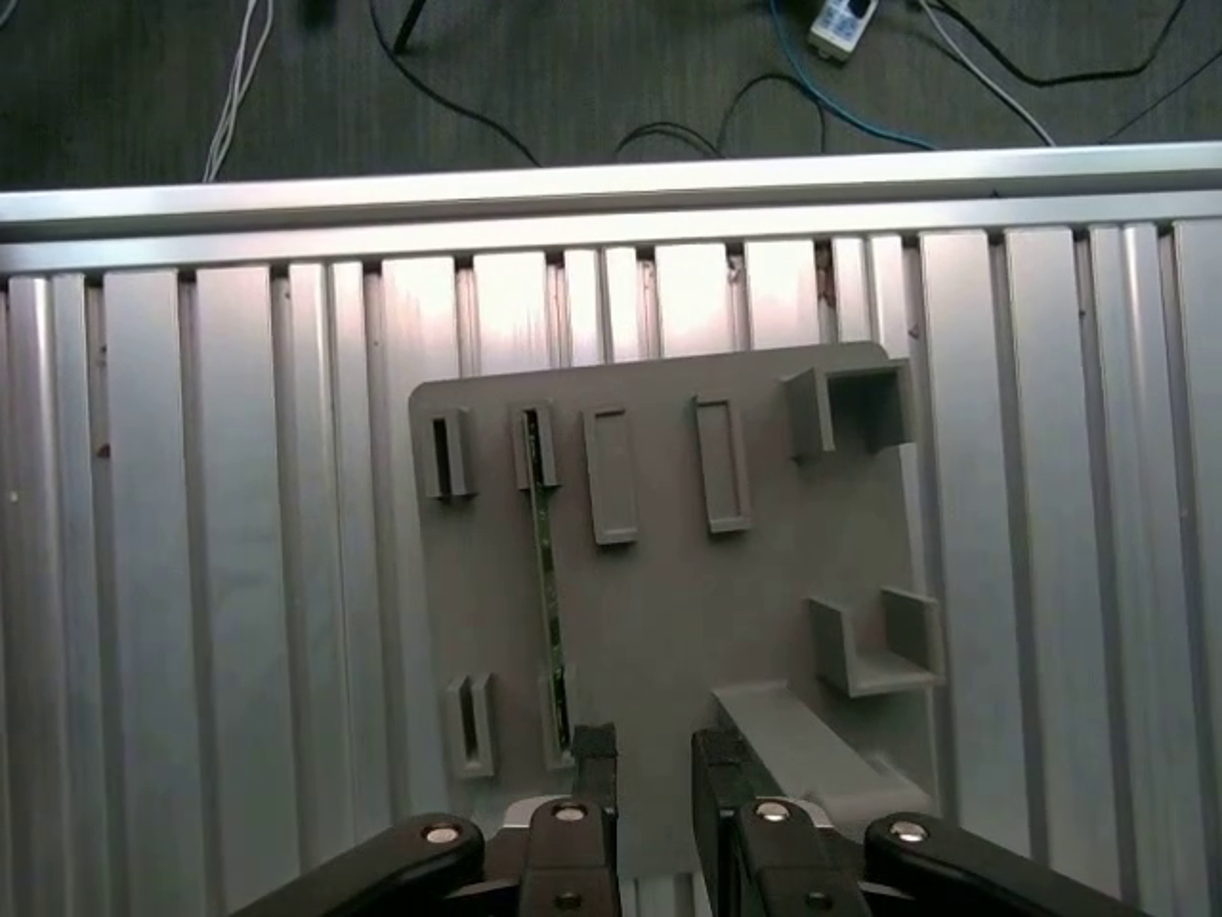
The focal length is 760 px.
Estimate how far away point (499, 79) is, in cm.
117.1
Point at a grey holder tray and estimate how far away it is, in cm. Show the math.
Position in the image: (711, 497)
Endpoints: (431, 639), (910, 592)
Size in pixels = sqrt((910 - 431)^2 + (639 - 592)^2) = 481 px
Physical size ≈ 19.9 cm
Distance from the camera = focal length * physical size / size in pixels = 760 * 19.9 / 481 = 31.4 cm
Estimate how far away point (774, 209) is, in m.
0.334
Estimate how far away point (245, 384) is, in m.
0.324
